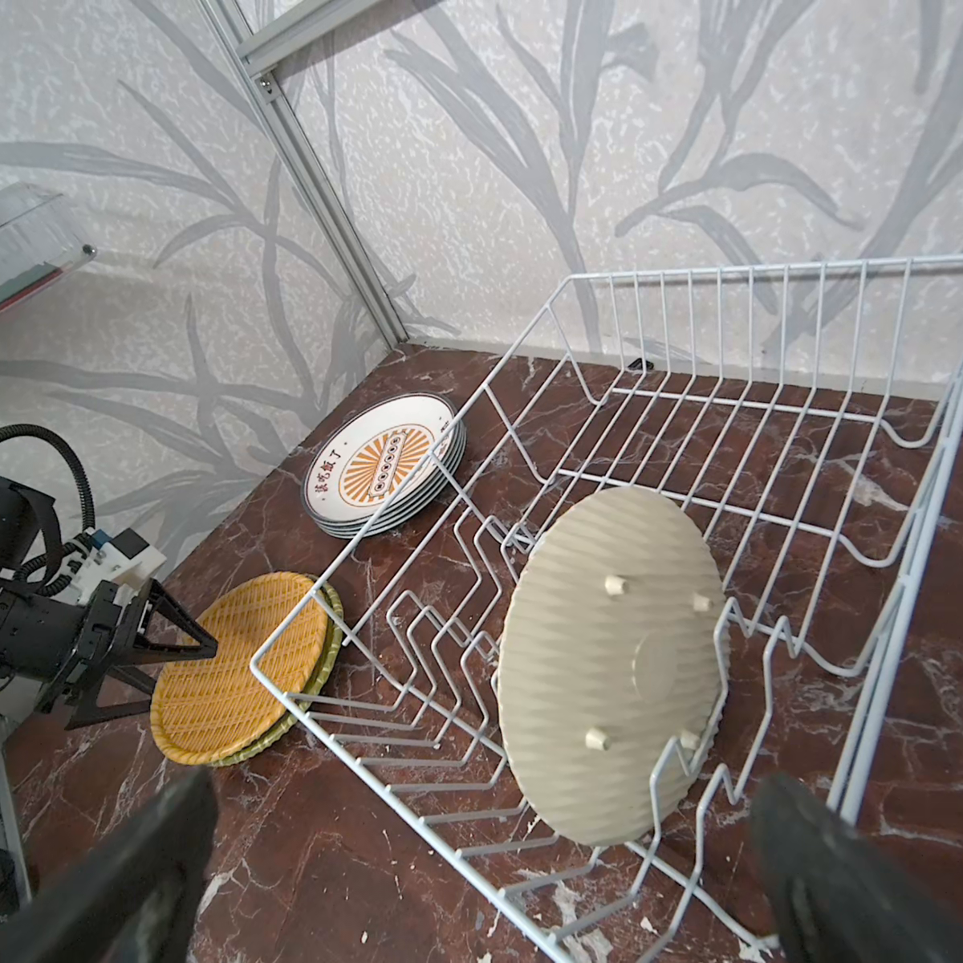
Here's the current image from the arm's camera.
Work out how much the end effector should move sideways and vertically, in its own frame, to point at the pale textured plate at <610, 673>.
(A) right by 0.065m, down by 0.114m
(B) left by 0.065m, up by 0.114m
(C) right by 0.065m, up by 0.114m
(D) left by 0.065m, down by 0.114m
A
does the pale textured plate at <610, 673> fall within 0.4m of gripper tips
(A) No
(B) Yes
B
